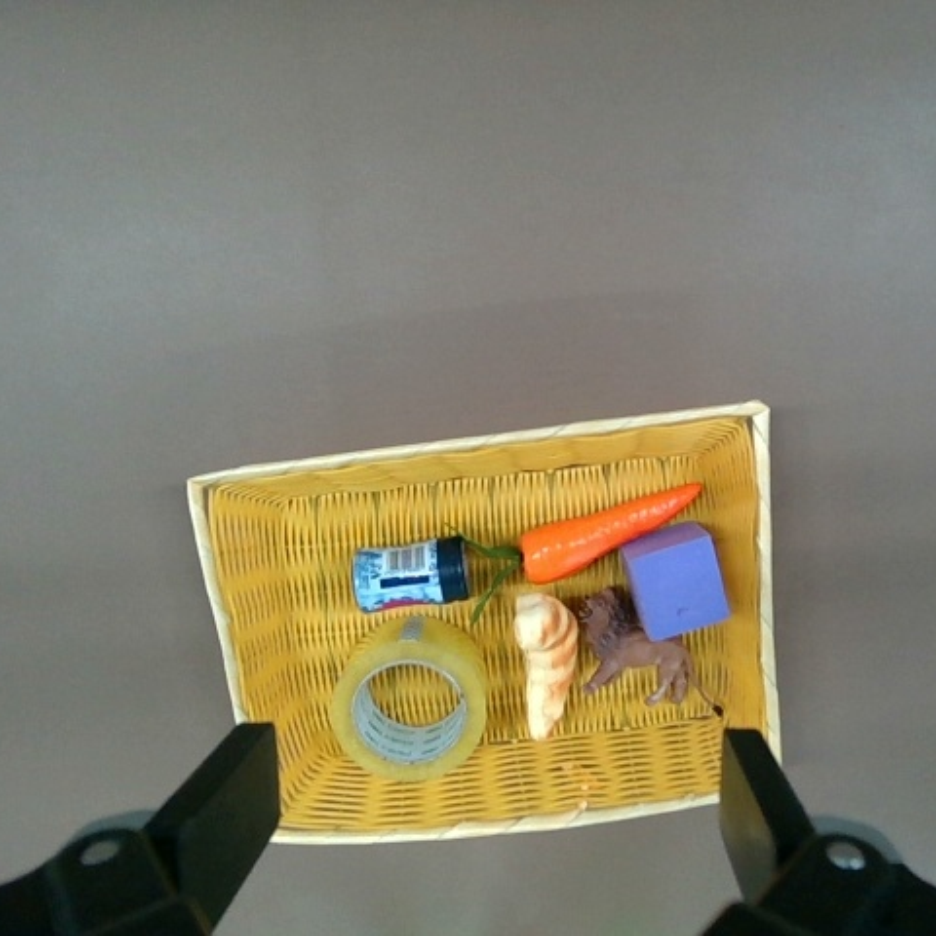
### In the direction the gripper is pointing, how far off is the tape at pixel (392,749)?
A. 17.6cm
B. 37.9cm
B

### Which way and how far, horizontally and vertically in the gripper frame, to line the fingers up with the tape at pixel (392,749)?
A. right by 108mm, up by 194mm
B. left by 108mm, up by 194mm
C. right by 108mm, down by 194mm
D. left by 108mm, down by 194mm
D

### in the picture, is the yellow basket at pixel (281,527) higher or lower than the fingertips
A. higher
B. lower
A

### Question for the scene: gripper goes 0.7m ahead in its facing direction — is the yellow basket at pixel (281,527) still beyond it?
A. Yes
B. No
B

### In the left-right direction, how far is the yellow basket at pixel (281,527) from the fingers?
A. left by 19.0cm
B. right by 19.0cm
A

